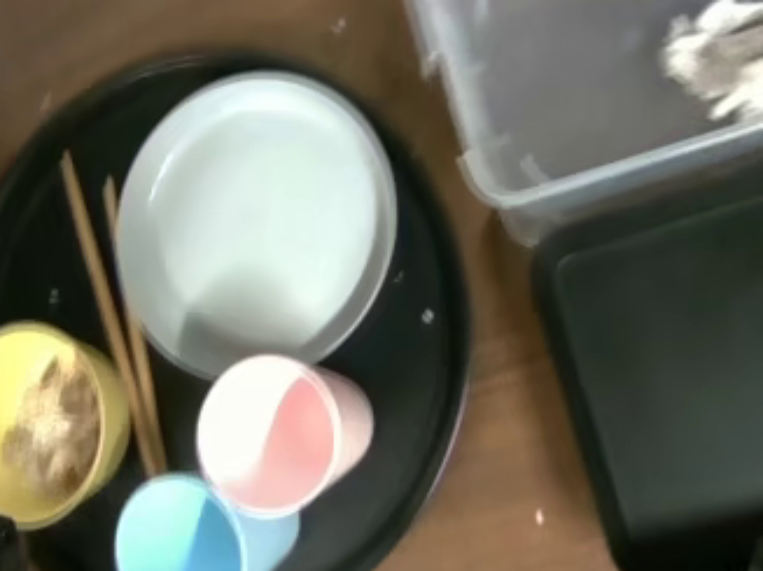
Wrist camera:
Relative to the gripper's fingertips, what are the x, y and z of the pink cup? Camera axes x right, y down, z forward; units centimetres. Answer: (-5.1, 3.7, 31.7)
